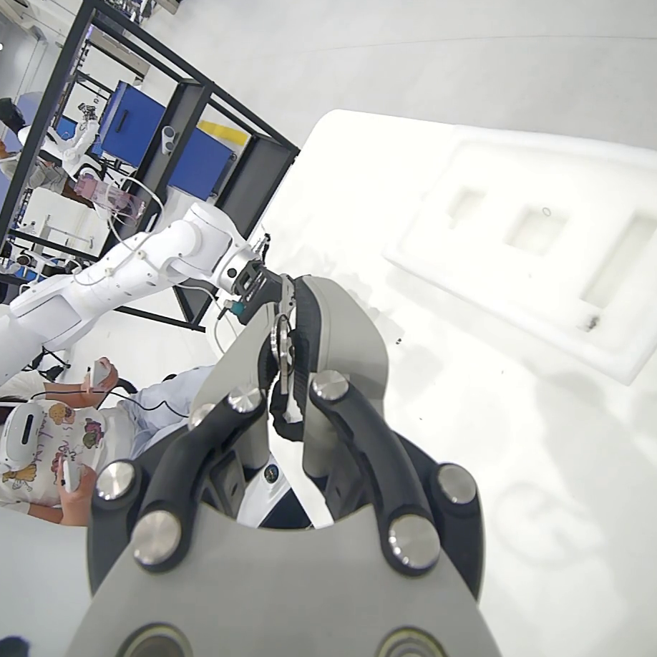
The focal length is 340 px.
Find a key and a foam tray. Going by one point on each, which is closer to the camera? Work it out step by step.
Key: at (281, 339), depth ≈ 11.0 cm
Foam tray: at (567, 246), depth ≈ 33.4 cm
Comparison: 11.0 < 33.4
Closer to the camera: key
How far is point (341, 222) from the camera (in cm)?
61.8
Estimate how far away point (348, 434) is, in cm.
7.6
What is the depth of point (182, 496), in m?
0.06
